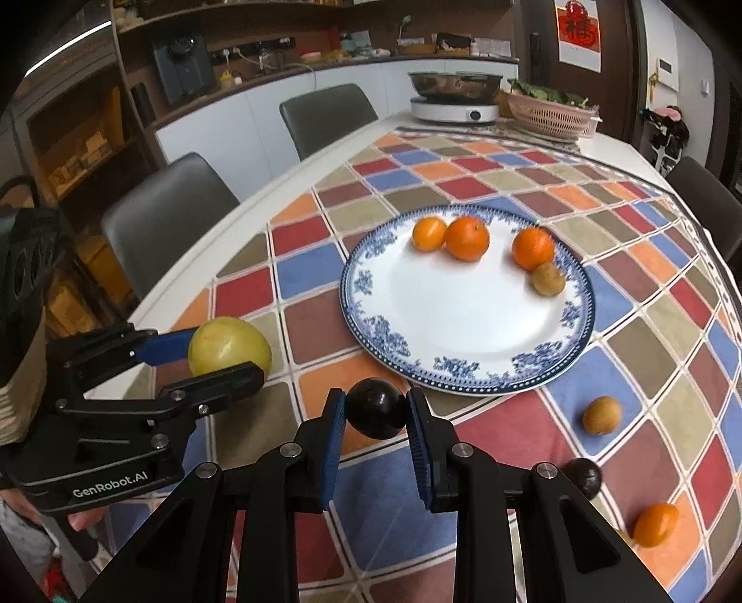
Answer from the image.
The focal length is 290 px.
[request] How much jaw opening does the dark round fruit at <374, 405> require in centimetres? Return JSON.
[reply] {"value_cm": 3}
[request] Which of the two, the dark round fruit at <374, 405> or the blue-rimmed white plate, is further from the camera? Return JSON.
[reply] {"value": "blue-rimmed white plate"}
